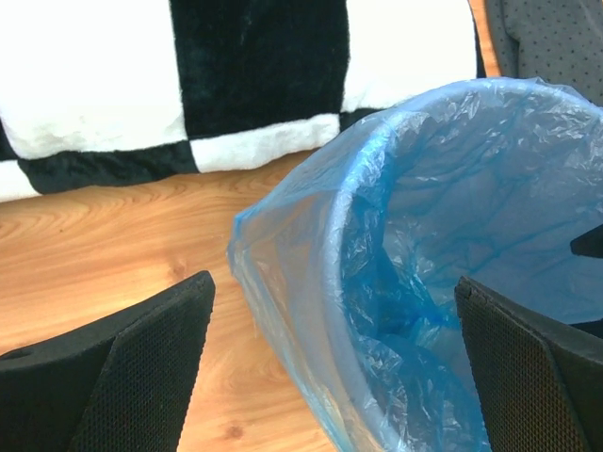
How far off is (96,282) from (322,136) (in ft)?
0.913

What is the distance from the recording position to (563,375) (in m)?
0.075

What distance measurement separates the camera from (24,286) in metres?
0.425

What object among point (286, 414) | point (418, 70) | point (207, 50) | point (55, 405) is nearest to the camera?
point (55, 405)

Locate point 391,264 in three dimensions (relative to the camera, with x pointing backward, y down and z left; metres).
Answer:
(-0.406, 0.039, -0.091)

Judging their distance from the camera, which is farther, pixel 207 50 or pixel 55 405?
pixel 207 50

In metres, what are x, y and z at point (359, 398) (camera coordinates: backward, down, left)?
(-0.177, 0.076, -0.026)

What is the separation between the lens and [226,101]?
14.07 inches

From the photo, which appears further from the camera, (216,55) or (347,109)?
(347,109)

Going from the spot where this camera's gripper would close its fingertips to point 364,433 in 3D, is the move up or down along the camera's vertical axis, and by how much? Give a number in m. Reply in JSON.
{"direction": "down", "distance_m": 0.074}

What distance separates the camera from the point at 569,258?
298 mm

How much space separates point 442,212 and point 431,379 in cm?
19.6

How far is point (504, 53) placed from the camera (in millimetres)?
580

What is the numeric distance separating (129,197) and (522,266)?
1.331ft

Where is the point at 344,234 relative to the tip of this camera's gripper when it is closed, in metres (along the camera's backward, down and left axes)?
(-0.050, -0.016, -0.010)

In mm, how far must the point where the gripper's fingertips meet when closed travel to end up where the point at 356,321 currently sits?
56

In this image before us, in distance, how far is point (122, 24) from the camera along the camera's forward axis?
31.4 cm

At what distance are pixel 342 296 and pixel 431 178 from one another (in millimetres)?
147

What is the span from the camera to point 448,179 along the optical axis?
0.301 meters

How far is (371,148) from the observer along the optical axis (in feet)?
0.693

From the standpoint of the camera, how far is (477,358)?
12.2cm

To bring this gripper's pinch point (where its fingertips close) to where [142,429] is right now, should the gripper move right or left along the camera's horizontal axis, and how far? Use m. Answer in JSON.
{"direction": "left", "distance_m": 0.050}

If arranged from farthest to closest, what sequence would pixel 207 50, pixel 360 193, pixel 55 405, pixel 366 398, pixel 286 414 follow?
pixel 286 414 > pixel 207 50 > pixel 360 193 > pixel 366 398 > pixel 55 405

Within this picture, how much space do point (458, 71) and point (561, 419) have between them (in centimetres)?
39.9

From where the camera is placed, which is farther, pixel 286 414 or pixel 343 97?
pixel 286 414

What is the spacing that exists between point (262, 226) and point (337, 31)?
0.211m

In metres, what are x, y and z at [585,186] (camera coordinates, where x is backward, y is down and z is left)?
(-0.253, -0.026, -0.188)
